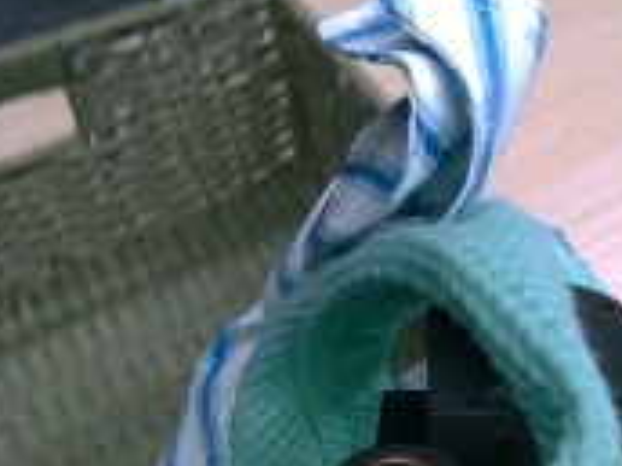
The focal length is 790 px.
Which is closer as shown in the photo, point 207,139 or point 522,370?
point 522,370

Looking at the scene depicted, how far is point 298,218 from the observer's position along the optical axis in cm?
38.6

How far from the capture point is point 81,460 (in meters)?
0.322

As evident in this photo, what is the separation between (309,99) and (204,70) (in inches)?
1.69

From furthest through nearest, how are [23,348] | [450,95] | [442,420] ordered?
[23,348] → [450,95] → [442,420]

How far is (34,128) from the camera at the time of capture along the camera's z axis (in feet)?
1.419

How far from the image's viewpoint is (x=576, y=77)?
442 millimetres

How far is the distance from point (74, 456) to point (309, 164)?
6.52 inches

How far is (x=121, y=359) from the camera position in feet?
1.140

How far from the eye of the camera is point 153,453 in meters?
0.322

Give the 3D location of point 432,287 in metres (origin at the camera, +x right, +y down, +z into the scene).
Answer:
(0.015, 0.007, 0.098)

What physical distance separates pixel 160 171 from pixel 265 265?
6.1 centimetres

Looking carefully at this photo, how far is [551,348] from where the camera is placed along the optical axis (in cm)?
8.1

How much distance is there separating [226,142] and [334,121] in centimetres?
6.1

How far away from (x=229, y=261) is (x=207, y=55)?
0.312 ft

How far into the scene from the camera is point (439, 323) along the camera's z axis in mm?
100

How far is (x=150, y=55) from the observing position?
31.7 cm

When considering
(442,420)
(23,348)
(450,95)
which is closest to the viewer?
(442,420)

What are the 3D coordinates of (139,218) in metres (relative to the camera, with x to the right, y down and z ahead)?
(-0.076, -0.006, 0.377)

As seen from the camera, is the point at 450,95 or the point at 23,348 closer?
the point at 450,95

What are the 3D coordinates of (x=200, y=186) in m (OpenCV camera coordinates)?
(-0.049, -0.021, 0.380)

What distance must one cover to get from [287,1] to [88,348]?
0.545 feet
